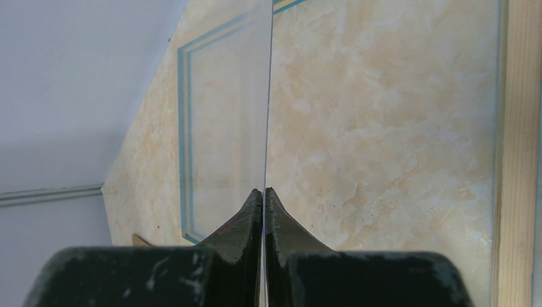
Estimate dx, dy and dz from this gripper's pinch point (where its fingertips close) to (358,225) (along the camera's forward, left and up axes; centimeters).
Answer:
(10.0, -8.3, -4.3)

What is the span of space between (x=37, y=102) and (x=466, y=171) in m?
0.701

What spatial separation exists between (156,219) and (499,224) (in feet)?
1.853

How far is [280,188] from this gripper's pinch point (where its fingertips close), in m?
0.170

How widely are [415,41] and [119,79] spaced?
1.837 ft

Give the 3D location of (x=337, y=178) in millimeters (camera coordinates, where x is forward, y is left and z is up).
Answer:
(263, -63, -22)

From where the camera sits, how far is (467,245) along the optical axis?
190 millimetres

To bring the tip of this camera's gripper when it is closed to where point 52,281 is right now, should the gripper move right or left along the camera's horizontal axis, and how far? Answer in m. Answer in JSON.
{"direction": "left", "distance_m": 0.020}

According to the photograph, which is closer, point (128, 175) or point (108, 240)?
point (128, 175)

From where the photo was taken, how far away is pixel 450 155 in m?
0.196

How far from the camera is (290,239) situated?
0.267 feet

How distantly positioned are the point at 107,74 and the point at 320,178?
0.495 metres

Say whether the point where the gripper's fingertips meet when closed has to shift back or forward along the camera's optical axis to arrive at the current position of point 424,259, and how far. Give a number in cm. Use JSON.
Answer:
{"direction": "back", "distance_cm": 11.6}

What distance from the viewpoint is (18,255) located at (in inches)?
29.11

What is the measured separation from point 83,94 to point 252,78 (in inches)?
16.96

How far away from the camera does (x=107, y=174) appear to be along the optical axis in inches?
33.23

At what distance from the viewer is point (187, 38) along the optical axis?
426mm

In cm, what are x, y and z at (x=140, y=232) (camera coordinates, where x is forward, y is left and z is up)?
(64.6, 30.7, -18.1)

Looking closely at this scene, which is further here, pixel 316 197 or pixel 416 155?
pixel 316 197

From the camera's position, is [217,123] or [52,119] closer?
[217,123]

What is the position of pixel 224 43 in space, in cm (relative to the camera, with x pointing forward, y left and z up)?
(38.3, 6.6, 15.6)

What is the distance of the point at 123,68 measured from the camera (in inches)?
21.50

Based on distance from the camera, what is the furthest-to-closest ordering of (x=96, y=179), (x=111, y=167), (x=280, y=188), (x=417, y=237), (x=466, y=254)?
(x=96, y=179) → (x=111, y=167) → (x=280, y=188) → (x=417, y=237) → (x=466, y=254)

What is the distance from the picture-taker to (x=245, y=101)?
35.2 cm

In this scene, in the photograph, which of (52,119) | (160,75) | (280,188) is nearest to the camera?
(280,188)

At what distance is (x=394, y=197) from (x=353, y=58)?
12.6 cm

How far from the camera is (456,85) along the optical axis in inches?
7.56
